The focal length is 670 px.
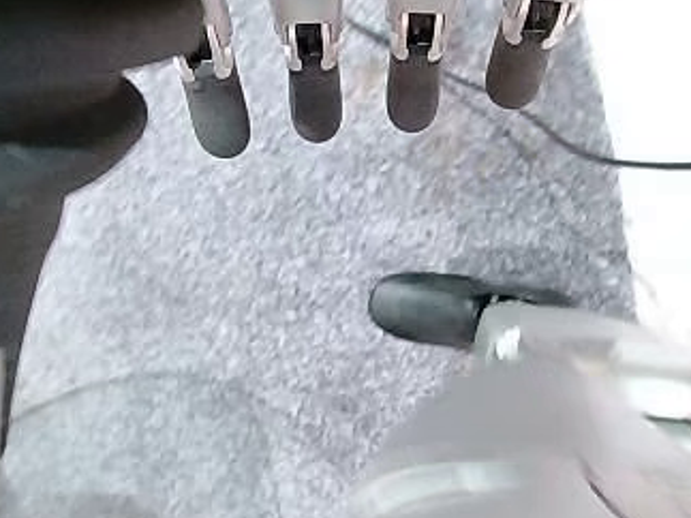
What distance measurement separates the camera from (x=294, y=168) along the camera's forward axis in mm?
665

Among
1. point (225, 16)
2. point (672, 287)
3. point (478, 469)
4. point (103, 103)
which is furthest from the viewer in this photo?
point (672, 287)

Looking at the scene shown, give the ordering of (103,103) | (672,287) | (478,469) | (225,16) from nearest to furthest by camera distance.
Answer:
(103,103)
(225,16)
(478,469)
(672,287)

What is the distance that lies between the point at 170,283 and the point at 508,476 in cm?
53.9

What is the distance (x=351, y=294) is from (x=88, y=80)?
60.5cm

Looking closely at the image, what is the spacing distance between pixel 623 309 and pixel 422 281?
0.637 ft

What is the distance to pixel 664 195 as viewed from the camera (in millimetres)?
638

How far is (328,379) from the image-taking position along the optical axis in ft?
2.199

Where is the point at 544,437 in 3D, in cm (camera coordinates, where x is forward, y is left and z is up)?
(21.8, -6.4, -5.8)

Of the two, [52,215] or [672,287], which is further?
[672,287]

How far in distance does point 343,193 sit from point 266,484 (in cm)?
30.2

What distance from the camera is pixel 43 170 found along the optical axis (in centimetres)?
6.3

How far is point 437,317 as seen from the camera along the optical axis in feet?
2.044

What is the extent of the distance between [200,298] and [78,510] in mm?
259

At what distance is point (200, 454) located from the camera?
2.255 ft

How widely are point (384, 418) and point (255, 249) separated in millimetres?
210

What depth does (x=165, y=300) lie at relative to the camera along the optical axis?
684 millimetres

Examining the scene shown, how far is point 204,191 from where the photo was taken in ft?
2.212

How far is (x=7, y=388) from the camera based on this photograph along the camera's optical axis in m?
0.075

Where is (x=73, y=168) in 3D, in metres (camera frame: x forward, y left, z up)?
(0.067, 0.026, 0.009)

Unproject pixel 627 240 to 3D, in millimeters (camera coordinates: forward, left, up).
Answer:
(642, -268, 17)

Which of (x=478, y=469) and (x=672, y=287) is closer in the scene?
(x=478, y=469)

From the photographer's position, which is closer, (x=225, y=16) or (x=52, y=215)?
(x=52, y=215)
